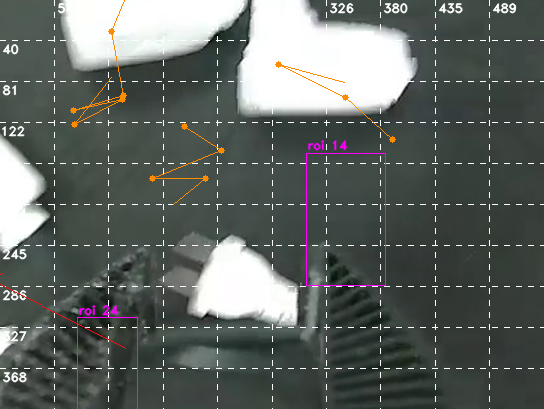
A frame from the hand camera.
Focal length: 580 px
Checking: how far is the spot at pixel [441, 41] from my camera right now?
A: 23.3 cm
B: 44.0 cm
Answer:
A
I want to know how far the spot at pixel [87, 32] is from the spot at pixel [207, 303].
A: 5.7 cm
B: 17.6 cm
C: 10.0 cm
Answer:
C
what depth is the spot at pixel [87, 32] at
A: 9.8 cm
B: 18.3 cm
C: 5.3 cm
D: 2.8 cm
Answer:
B
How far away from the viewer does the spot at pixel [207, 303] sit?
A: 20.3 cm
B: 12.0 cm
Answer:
A
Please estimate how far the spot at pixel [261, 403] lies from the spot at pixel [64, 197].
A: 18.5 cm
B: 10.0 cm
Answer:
B
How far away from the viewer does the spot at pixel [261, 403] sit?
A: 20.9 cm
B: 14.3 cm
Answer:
A
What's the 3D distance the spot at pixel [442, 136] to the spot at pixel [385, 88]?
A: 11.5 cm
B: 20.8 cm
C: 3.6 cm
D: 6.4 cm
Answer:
C
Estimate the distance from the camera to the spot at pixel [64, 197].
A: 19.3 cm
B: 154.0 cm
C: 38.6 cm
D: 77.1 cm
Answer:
A
